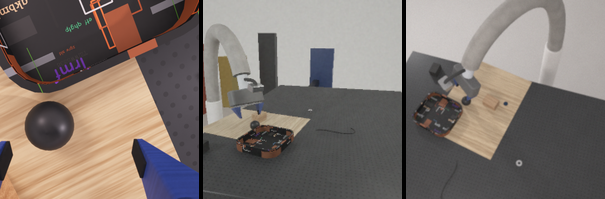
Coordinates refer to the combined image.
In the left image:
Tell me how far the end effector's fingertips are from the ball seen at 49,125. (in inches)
1.2 inches.
